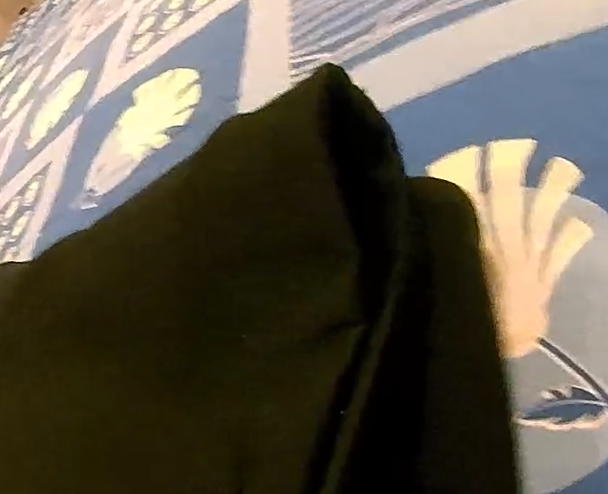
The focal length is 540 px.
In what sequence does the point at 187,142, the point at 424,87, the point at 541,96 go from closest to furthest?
the point at 541,96 → the point at 424,87 → the point at 187,142

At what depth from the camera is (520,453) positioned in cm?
14.2

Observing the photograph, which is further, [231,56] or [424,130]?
[231,56]

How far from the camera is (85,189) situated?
1.402 ft

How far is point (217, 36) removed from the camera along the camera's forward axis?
43.7 cm

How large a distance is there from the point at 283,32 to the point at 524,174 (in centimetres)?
23.3

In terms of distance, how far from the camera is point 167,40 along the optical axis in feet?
1.680

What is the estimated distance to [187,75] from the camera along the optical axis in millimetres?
424

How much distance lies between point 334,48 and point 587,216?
198mm

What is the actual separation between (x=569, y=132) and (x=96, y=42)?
70.4cm

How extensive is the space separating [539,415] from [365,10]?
27.1 cm

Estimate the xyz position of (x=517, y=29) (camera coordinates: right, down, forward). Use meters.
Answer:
(0.105, -0.114, 0.240)

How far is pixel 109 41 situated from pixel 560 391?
70.2 cm

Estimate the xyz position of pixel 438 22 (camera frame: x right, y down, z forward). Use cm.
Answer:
(7.4, -12.8, 27.6)

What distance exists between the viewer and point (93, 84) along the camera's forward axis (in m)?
0.590

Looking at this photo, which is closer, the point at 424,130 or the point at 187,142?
the point at 424,130

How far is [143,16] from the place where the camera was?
24.83 inches

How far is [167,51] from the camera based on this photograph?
48.9 centimetres

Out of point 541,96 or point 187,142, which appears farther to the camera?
point 187,142

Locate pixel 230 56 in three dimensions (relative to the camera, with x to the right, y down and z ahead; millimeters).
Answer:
(-53, -148, 395)

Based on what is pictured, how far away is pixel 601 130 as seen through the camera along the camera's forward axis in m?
0.185

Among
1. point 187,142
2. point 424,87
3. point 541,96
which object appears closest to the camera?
point 541,96

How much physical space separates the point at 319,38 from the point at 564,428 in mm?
277
